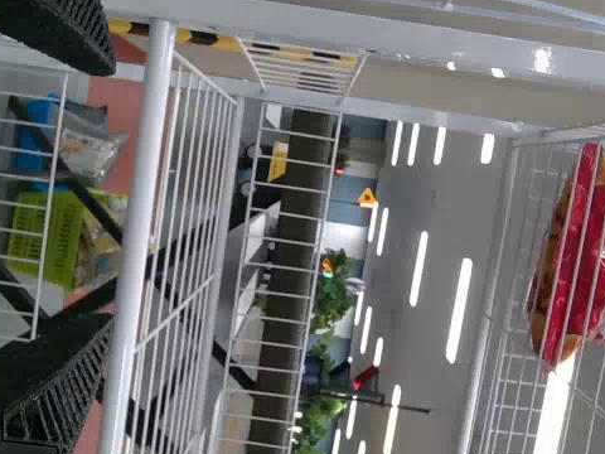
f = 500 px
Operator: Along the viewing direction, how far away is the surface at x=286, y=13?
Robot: I'd say 21.4cm.
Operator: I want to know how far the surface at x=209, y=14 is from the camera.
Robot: Estimated at 21.4cm.
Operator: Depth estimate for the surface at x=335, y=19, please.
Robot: Around 21.3cm.
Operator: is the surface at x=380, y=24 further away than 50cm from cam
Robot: No.
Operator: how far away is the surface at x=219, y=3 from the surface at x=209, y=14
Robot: approx 0.7cm
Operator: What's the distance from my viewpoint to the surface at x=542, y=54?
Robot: Depth: 21.4cm.
